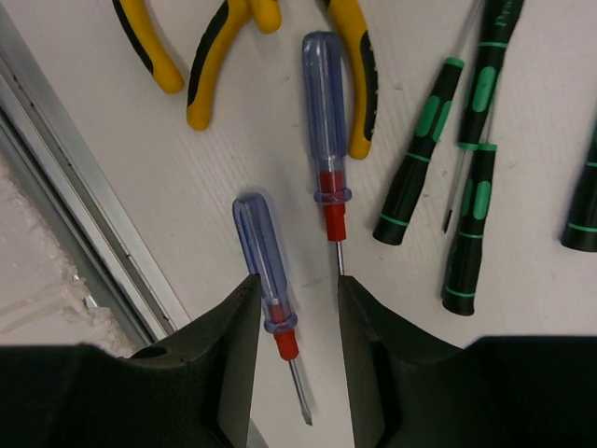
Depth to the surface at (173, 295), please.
0.220 m
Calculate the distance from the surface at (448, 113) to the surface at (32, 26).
0.204 m
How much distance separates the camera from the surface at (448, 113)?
0.183 m
